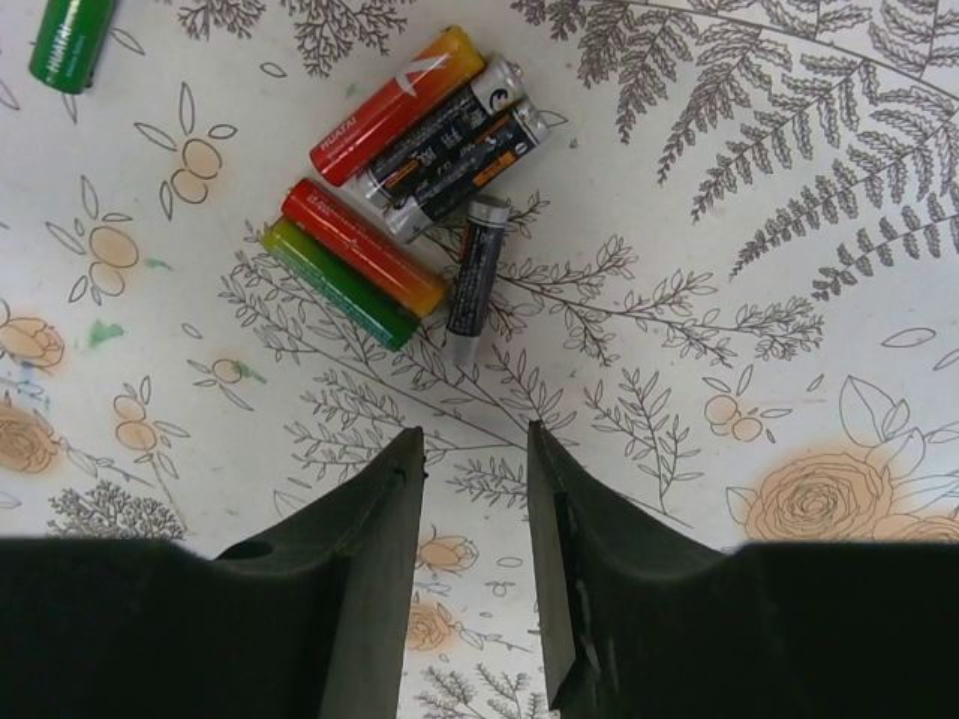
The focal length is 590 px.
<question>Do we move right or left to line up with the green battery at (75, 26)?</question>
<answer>Left.</answer>
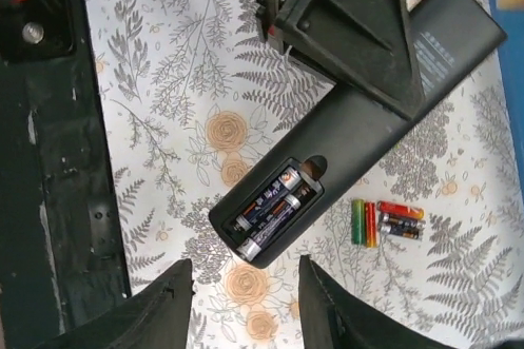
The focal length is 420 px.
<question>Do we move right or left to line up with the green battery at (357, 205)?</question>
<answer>Right.</answer>
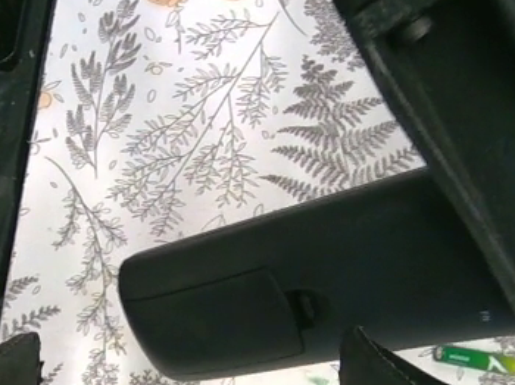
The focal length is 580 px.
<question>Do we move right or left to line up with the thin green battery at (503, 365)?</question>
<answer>Right.</answer>
